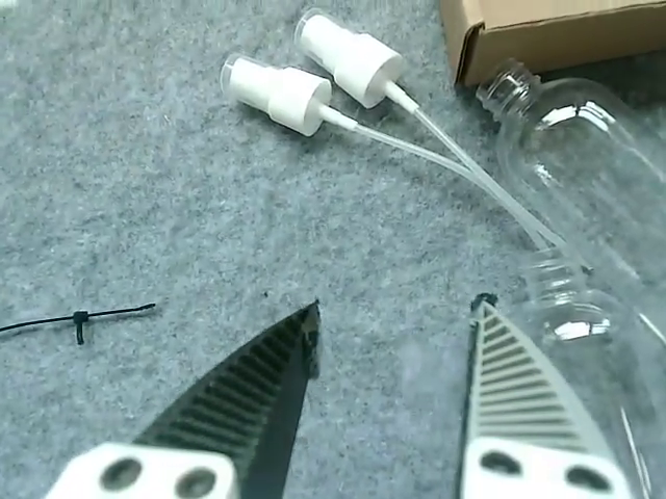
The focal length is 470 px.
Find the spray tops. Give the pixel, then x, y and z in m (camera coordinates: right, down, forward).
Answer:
[276,94], at (-0.022, -0.060, 0.181)

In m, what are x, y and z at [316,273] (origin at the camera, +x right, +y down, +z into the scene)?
(-0.006, 0.010, 0.189)

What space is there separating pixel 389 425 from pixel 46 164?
0.189 metres

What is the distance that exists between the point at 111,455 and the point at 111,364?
0.138m

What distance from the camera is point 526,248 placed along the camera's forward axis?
17.8cm

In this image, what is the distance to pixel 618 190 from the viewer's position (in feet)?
0.571

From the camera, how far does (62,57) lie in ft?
0.721

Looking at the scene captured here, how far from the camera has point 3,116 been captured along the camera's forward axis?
0.222 metres

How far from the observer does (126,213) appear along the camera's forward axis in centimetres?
20.6

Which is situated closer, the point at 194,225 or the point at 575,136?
the point at 575,136

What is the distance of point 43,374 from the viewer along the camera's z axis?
0.206 meters

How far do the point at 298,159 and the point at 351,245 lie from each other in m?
0.043

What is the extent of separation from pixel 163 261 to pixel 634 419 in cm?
19.0

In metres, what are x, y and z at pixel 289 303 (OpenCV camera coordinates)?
(-0.017, 0.022, 0.190)

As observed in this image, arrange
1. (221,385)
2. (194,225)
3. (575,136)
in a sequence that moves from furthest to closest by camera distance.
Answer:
(194,225)
(575,136)
(221,385)

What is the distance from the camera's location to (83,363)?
0.667 ft

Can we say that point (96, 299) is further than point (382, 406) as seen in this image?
Yes

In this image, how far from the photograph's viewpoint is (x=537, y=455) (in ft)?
0.246
